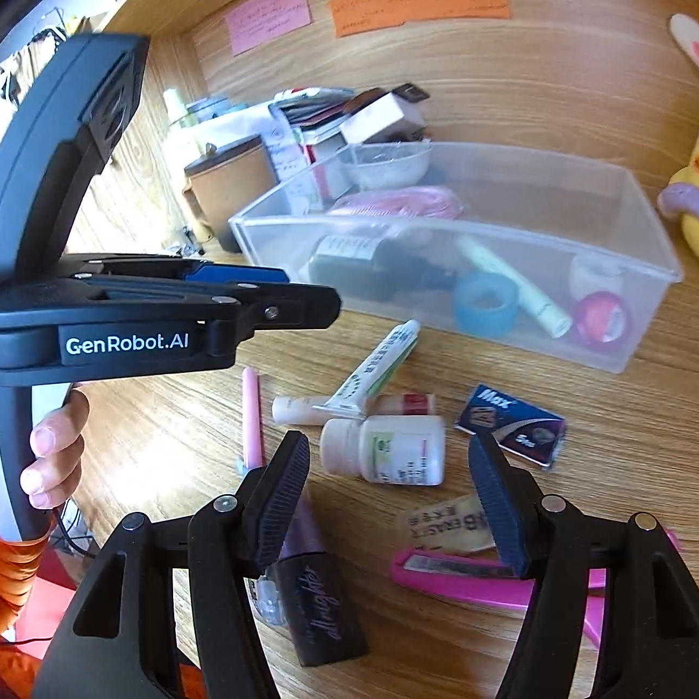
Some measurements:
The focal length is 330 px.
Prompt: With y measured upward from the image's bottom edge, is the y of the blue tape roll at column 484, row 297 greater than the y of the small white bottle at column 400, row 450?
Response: yes

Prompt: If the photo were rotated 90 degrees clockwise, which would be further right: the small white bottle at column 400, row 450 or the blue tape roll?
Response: the blue tape roll

